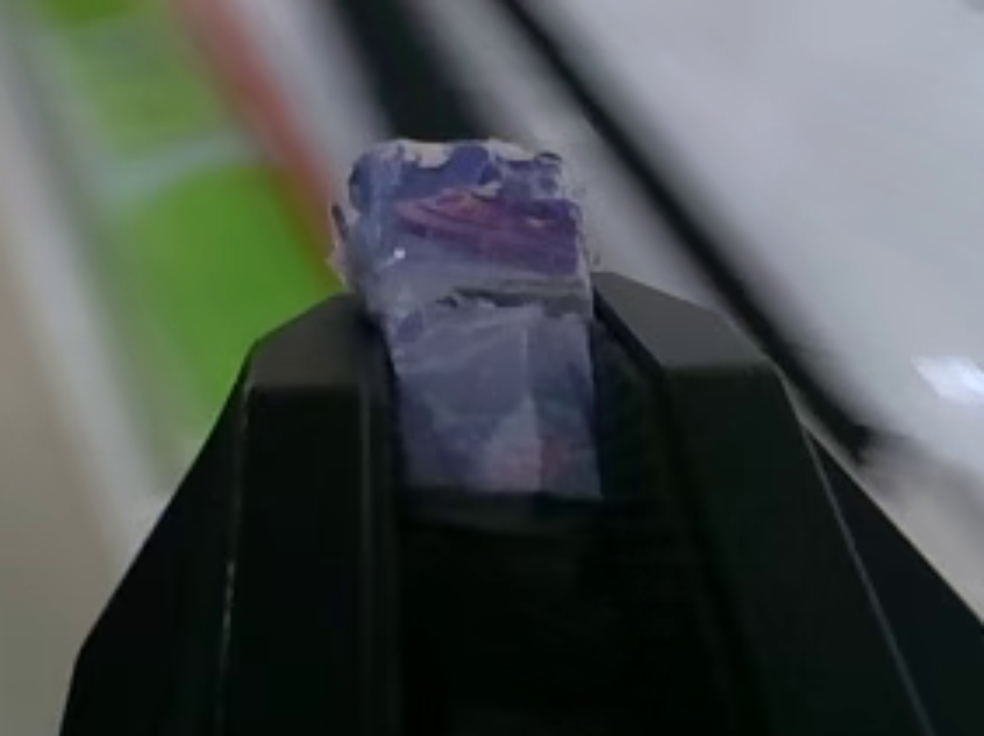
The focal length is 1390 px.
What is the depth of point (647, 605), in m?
0.07
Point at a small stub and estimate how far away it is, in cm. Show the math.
Pixel: (469, 301)
Edge pixels: (378, 326), (591, 315)
Span in the image = sqrt((591 - 378)**2 + (326 - 315)**2) = 213 px
Real span ~ 1.3 cm
Distance from the camera = focal length * real span / span in the image = 1390 * 1.3 / 213 = 8.5 cm
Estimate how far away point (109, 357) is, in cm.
20.4
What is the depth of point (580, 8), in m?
0.25
